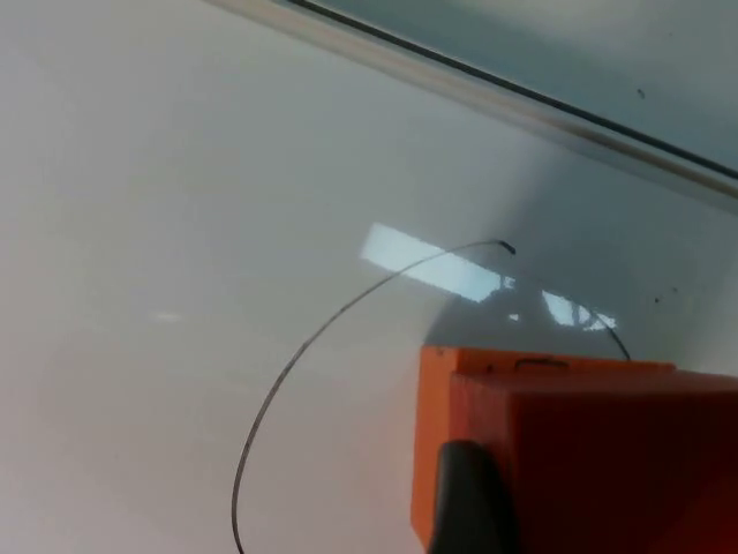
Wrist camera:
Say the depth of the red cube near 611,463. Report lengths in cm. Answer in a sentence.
Relative to the camera, the red cube near 611,463 sits at a depth of 10.7 centimeters.
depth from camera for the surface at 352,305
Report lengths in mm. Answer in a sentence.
The camera sees the surface at 352,305 at a depth of 203 millimeters.
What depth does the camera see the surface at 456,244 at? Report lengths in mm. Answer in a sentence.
The surface at 456,244 sits 205 millimeters from the camera.
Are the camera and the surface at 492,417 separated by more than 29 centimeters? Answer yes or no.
no
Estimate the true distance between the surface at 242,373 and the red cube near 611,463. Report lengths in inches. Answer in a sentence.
The Euclidean distance from the surface at 242,373 to the red cube near 611,463 measures 4.7 inches.
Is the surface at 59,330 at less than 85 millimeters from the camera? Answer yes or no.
no
